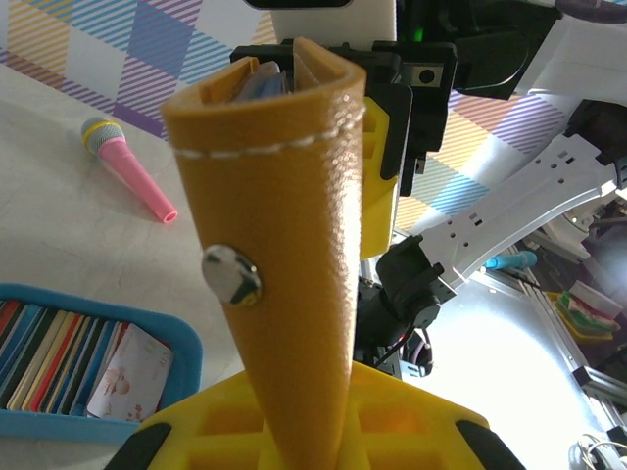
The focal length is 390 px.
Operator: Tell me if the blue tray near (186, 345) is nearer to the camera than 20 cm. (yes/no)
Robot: no
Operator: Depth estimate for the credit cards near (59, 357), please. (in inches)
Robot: From the viewpoint of this photo, the credit cards near (59, 357) is 11.7 in away.
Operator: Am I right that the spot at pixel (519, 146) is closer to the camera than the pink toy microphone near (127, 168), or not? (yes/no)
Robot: no
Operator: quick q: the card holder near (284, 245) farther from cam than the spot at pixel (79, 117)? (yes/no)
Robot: no
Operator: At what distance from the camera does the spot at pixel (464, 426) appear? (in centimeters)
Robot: In camera coordinates, the spot at pixel (464, 426) has a depth of 6.1 cm.
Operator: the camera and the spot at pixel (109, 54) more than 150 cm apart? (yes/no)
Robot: no
